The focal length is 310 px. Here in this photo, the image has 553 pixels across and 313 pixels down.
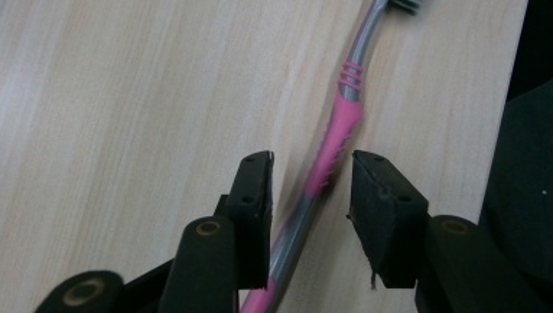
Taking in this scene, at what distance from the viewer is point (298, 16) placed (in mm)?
129

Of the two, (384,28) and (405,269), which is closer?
(405,269)

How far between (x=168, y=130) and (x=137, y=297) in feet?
0.28

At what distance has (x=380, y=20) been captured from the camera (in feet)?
0.40

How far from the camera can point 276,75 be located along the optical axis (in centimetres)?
12.9

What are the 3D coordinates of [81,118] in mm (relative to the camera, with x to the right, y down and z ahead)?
(-88, -17, 143)

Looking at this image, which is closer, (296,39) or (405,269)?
(405,269)

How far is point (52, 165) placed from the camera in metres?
0.14

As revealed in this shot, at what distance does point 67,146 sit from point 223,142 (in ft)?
0.24

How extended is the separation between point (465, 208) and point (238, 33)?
113mm

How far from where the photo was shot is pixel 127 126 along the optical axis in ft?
0.46

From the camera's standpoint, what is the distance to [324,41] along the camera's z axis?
12.7 centimetres

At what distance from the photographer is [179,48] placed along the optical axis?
0.451ft

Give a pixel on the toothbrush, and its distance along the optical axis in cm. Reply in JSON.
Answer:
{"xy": [335, 136], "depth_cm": 11.7}

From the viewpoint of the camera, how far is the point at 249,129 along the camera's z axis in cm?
12.9

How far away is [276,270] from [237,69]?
0.271 feet

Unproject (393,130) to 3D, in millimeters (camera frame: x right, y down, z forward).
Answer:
(45, -10, 119)

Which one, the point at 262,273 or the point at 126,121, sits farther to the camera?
the point at 126,121
